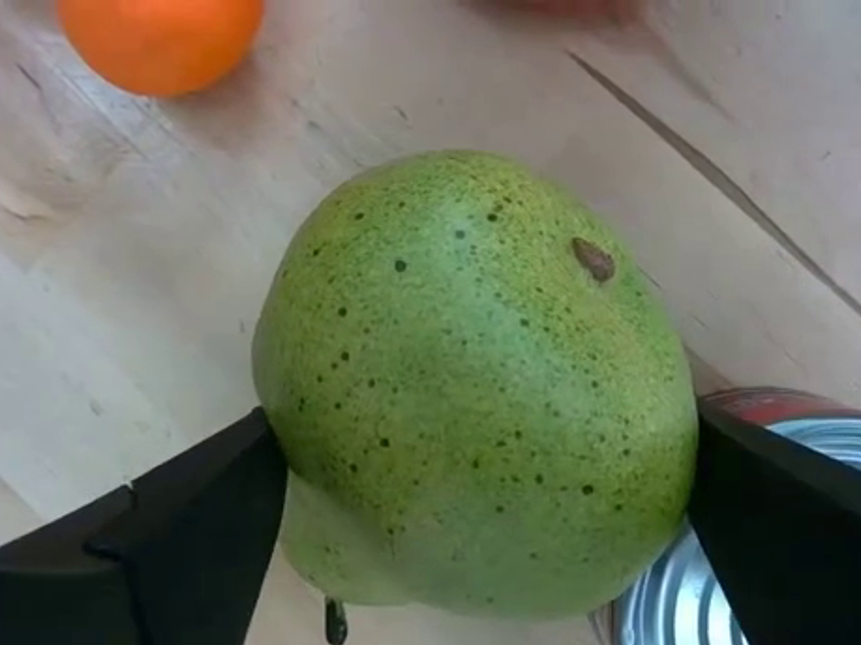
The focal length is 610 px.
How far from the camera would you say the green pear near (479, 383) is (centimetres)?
8 cm.
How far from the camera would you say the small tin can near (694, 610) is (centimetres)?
11 cm.
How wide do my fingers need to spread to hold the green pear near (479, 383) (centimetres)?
6 cm.
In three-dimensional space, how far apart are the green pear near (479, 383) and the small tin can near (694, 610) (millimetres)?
73 mm.
